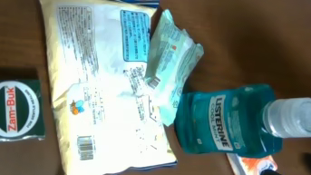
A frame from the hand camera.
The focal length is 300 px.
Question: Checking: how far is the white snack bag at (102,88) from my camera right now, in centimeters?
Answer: Looks like 30.0 cm.

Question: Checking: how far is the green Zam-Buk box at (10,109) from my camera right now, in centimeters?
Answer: Looks like 27.3 cm.

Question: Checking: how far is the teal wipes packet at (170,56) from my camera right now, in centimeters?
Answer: Looks like 36.3 cm.

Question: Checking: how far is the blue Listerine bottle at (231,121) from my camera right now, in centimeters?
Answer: Looks like 30.8 cm.

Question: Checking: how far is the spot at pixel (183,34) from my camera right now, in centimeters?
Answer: Looks like 38.1 cm.

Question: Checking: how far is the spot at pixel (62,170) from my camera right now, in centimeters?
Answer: Looks like 31.2 cm.

